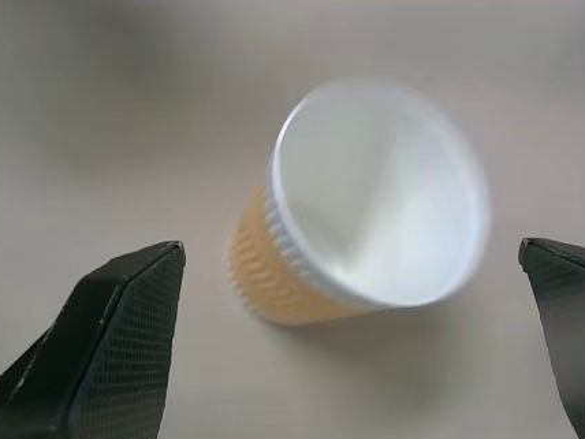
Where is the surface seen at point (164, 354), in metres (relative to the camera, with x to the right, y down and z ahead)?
(-0.021, 0.022, 0.090)

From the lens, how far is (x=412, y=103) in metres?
0.20

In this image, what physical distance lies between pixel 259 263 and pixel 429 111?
8.7 cm

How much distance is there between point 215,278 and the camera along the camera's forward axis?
23.8 cm

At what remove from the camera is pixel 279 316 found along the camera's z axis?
227 mm

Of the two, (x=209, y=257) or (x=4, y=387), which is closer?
(x=4, y=387)

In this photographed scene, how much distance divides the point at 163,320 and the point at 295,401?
6.17 inches

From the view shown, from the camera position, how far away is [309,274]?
0.17 metres

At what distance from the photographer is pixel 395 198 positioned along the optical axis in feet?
0.72

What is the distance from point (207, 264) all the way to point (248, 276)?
0.092 ft

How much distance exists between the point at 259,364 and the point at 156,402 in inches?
5.97

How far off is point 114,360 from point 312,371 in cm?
18.1

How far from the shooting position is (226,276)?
24.1 cm

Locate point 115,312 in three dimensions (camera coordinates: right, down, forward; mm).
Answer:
(-23, 12, 71)

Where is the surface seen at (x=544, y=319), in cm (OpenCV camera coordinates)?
(4.4, 1.7, 9.3)

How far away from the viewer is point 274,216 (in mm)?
176

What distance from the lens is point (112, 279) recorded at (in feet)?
0.25

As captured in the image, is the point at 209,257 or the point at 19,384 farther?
the point at 209,257

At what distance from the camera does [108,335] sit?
0.07 metres
